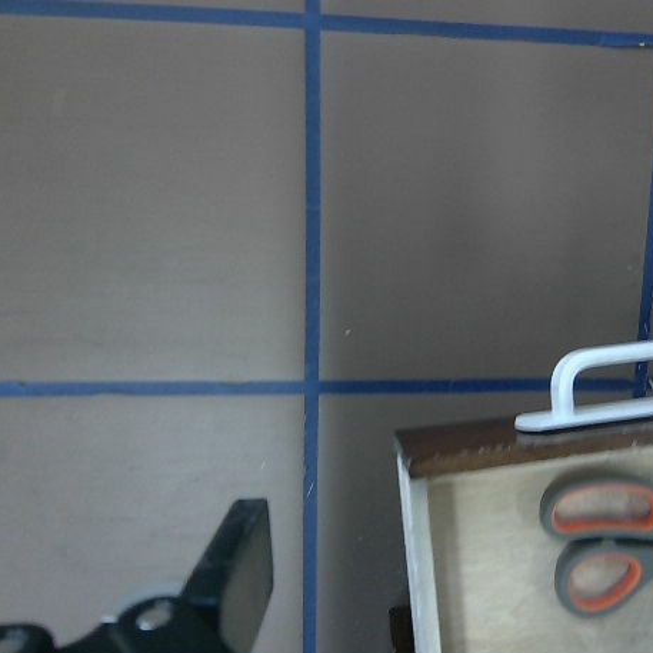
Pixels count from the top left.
The lateral shift required before the jaws line up with the handle @ (x=563, y=415) is 0.06 m right.
Measured from the camera, the handle @ (x=563, y=415) is 0.33 m away.
